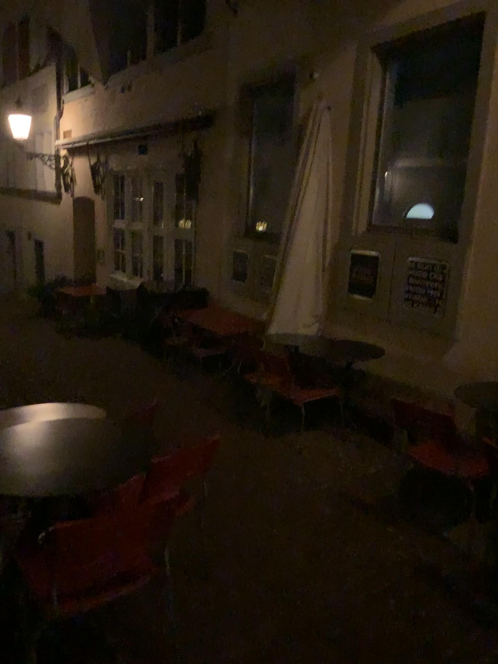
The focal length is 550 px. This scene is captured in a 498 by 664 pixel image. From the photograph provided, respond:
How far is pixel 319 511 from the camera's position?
3340 millimetres

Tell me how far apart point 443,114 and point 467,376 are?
6.76ft

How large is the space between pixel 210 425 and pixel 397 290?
195cm

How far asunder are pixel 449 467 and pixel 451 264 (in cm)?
184

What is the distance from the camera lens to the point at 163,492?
193 cm

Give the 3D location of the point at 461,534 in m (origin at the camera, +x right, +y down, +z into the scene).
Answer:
(1.15, 1.13, 2.98)

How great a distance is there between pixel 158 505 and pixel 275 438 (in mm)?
2653

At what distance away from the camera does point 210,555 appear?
114 inches

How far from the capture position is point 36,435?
2.42m

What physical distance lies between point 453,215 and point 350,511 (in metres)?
2.36

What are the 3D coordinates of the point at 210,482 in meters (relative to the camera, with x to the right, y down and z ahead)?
(-0.26, 1.07, 3.73)

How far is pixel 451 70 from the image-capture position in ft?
13.9

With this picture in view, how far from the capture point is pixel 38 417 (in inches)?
108

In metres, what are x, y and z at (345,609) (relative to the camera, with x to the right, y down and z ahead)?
(0.43, 1.26, 2.45)

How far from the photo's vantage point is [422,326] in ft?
14.5

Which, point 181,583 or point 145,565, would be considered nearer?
point 145,565

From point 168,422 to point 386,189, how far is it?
281 centimetres

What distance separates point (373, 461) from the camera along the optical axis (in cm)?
402

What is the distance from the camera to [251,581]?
8.74ft
